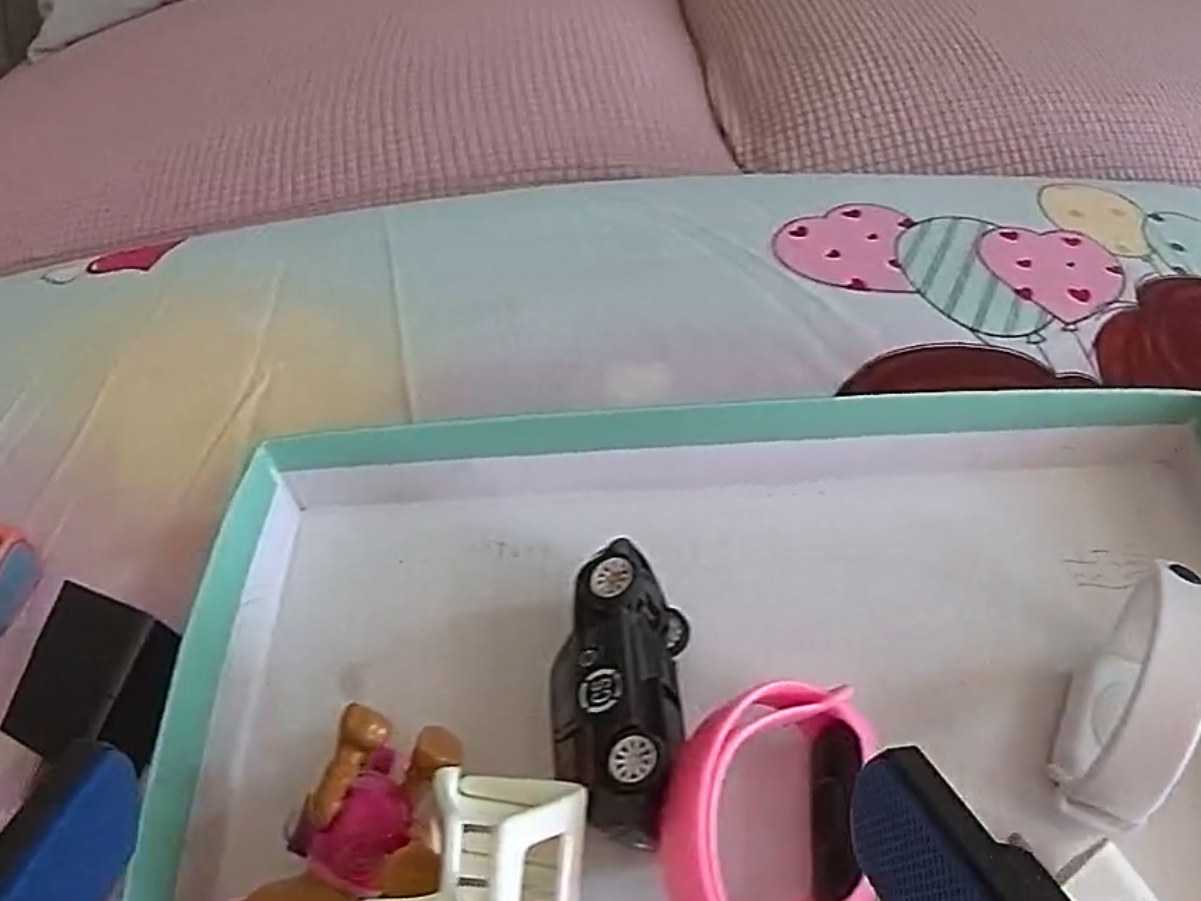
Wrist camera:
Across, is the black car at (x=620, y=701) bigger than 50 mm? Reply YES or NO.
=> NO
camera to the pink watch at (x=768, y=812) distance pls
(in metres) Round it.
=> 0.18 m
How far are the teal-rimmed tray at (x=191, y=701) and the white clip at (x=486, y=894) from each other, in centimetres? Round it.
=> 10 cm
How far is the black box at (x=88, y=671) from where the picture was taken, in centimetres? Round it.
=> 22 cm
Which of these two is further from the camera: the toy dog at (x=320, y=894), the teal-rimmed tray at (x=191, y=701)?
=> The teal-rimmed tray
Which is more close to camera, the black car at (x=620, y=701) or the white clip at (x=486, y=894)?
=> The white clip
